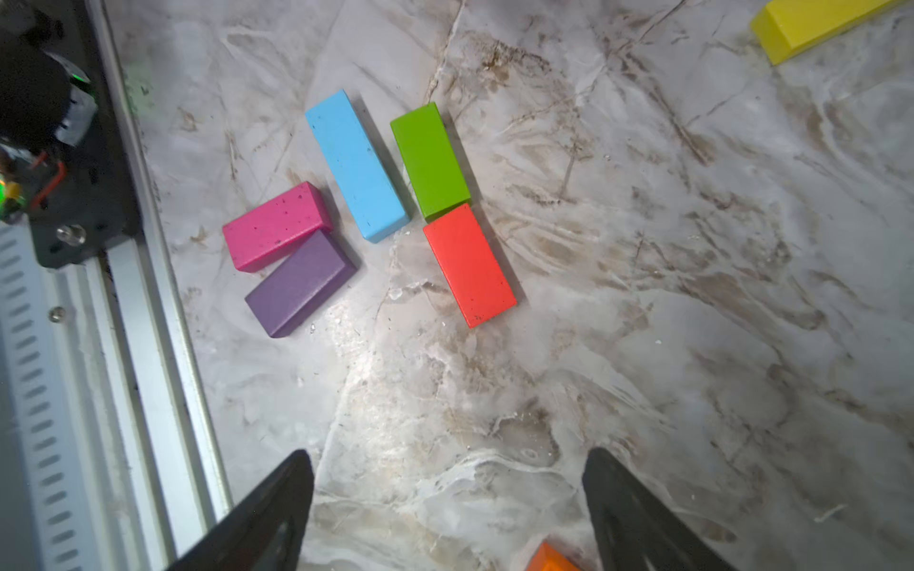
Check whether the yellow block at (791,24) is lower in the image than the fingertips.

no

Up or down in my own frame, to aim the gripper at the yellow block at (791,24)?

up

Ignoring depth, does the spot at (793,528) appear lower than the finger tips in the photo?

yes

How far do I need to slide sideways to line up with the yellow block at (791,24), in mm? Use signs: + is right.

+182

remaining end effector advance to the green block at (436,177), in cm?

12.8

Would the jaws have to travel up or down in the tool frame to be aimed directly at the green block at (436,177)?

up

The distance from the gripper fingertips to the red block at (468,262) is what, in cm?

10.3

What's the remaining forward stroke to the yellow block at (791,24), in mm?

151

